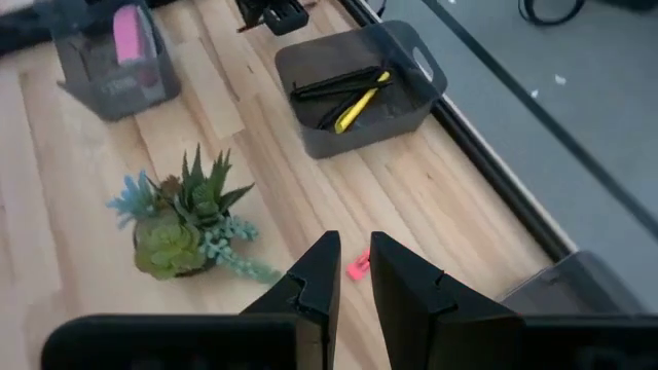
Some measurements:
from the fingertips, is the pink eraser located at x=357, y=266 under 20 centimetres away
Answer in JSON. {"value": false}
